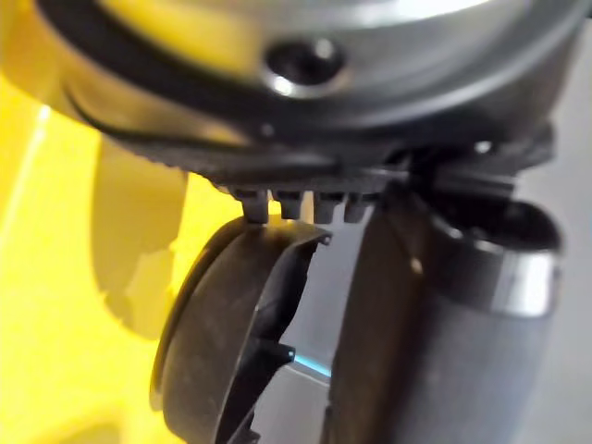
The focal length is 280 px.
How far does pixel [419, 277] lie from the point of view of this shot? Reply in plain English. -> It's roughly 5.0 centimeters from the lens.
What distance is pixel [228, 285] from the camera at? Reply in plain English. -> Maybe 12.0 centimeters.
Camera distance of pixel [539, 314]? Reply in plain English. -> 4.5 centimeters.
